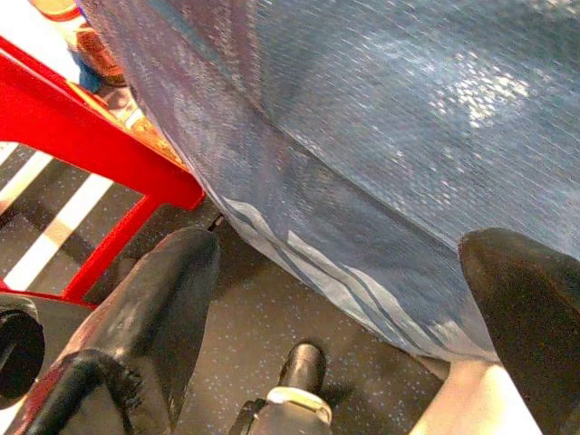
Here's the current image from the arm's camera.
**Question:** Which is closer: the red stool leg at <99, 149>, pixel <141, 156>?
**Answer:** the red stool leg at <99, 149>

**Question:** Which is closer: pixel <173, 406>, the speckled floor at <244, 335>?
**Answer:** pixel <173, 406>

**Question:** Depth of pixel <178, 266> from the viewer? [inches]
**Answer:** 2.9 inches

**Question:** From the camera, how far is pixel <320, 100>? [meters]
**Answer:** 0.142 meters

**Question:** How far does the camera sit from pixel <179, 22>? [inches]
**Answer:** 7.0 inches

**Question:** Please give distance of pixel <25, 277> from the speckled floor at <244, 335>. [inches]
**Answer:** 19.2 inches

